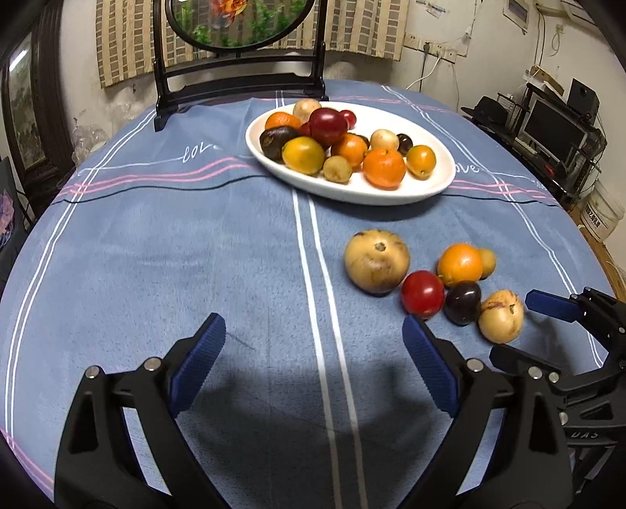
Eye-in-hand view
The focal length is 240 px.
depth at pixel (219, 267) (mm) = 165
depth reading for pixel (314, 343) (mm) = 136
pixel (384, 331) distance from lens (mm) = 143
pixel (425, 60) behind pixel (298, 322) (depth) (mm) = 711
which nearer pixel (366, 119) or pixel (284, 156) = pixel (284, 156)
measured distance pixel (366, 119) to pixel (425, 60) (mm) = 1051
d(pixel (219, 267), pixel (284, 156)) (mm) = 123
